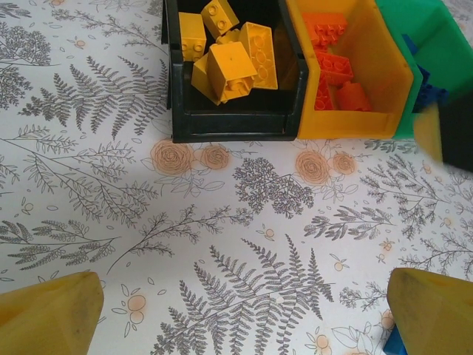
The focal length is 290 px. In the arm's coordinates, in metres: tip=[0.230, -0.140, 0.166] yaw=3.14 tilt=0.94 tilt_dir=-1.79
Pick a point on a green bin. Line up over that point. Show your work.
Green bin: at (432, 41)
Spot straight below the gripper: (189, 305)
Gap right in the picture ≈ 0.295 m
Gap up in the picture ≈ 0.321 m
Picture right, in the arm's axes = (cos(yaw), sin(yaw)) = (cos(3.14), sin(3.14)) = (-1.000, 0.002)
Picture up, in the arm's axes = (-sin(yaw), cos(yaw)) = (-0.002, -1.000)
Move = gap right × picture right + gap up × picture up = 0.295 × (-1.000, 0.002) + 0.321 × (-0.002, -1.000) = (-0.296, -0.320) m
Target = tip + move = (0.230, -0.140) + (-0.296, -0.320) = (-0.066, -0.460) m
Length of the move = √((-0.296)² + (-0.320)²) = 0.436 m
Lined up already (within 0.02 m)? 0.436 ≥ 0.02, so no
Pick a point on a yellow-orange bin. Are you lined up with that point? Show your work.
Yellow-orange bin: at (355, 122)
Spot straight below the gripper: (189, 305)
Gap right in the picture ≈ 0.152 m
Gap up in the picture ≈ 0.170 m
Picture right, in the arm's axes = (cos(yaw), sin(yaw)) = (cos(3.14), sin(3.14)) = (-1.000, 0.002)
Picture up, in the arm's axes = (-sin(yaw), cos(yaw)) = (-0.002, -1.000)
Move = gap right × picture right + gap up × picture up = 0.152 × (-1.000, 0.002) + 0.170 × (-0.002, -1.000) = (-0.152, -0.170) m
Target = tip + move = (0.230, -0.140) + (-0.152, -0.170) = (0.078, -0.310) m
Length of the move = √((-0.152)² + (-0.170)²) = 0.228 m
Lined up (within 0.02 m)? 0.228 ≥ 0.02, so no
